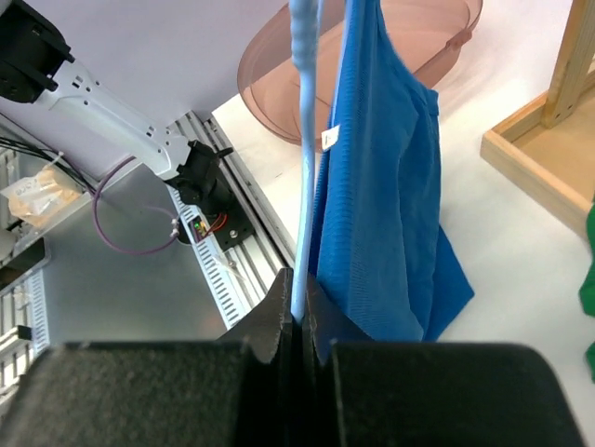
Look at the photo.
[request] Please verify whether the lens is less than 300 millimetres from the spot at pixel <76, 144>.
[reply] no
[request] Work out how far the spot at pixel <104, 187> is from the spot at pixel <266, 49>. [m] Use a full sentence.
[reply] The estimated distance from the spot at pixel <266, 49> to the spot at pixel <104, 187> is 0.488 metres.
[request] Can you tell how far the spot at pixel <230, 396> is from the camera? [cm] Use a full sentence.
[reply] Relative to the camera, the spot at pixel <230, 396> sits at a depth of 3.2 centimetres.
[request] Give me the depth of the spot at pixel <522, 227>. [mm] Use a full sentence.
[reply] The spot at pixel <522, 227> appears at a camera distance of 503 millimetres.
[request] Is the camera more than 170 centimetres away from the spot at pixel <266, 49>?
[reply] no
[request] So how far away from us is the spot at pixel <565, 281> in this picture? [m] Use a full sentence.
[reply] The z-distance from the camera to the spot at pixel <565, 281> is 0.456 metres.
